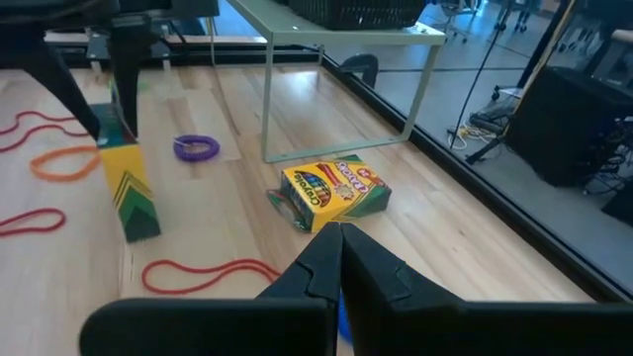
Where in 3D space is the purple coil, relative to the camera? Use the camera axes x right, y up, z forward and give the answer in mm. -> (-158, 48, 396)
